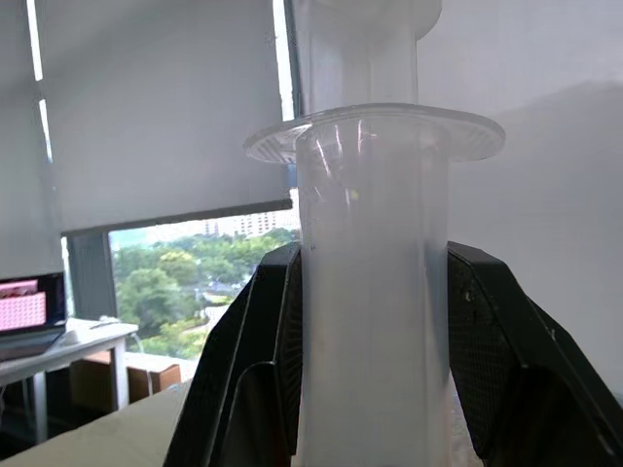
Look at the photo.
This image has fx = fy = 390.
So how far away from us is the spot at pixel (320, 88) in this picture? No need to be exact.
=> 0.10 m from the camera.
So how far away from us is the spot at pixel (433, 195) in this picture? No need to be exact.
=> 0.09 m from the camera.
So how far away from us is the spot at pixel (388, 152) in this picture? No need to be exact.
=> 0.08 m from the camera.
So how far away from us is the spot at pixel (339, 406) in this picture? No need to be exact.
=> 0.09 m from the camera.
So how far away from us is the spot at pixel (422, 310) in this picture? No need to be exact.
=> 0.08 m from the camera.
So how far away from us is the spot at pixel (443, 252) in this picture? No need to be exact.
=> 0.09 m from the camera.
